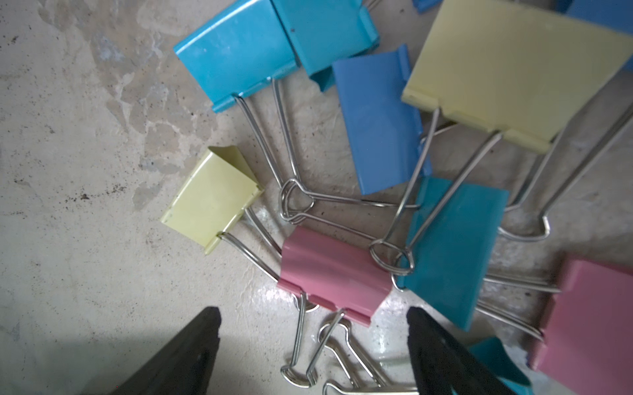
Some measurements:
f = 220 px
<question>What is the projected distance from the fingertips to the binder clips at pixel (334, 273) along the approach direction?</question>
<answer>Approx. 0.7 in.</answer>
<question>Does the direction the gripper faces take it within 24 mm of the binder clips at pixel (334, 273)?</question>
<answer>Yes.</answer>
